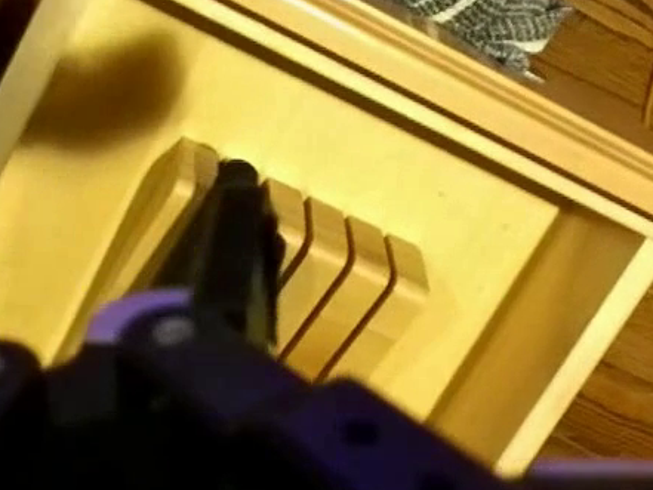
What distance is point x=116, y=212 from the camera at? In mm, please. No need to be exact. Write numbers in words. -> Five hundred thirty-two millimetres.
Point x=404, y=317 is how far from the camera? In mm, please. No need to be exact. Write numbers in words. -> Five hundred twenty-eight millimetres.
Estimate how far from the lens point x=330, y=131 is. In mm, please. No need to be exact. Write numbers in words. -> Five hundred thirty millimetres.
